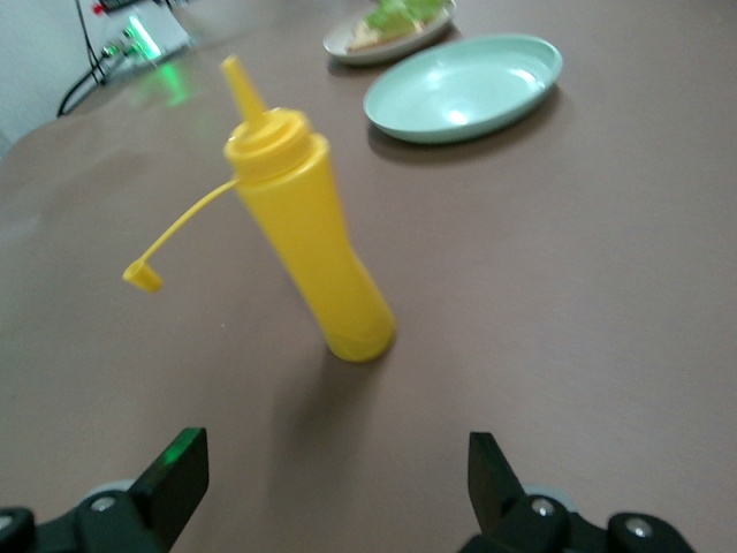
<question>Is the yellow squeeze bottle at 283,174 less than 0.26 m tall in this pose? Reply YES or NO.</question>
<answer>YES</answer>
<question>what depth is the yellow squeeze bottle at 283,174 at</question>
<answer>0.191 m</answer>
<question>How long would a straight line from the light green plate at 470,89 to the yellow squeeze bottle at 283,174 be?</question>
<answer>0.352 m</answer>
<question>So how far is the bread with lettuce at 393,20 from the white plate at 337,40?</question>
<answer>0.100 m</answer>
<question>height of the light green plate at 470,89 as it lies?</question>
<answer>0.027 m</answer>
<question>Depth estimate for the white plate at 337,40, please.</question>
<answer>0.679 m</answer>
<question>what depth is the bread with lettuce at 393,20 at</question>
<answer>0.621 m</answer>
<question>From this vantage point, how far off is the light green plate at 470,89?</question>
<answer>0.472 m</answer>
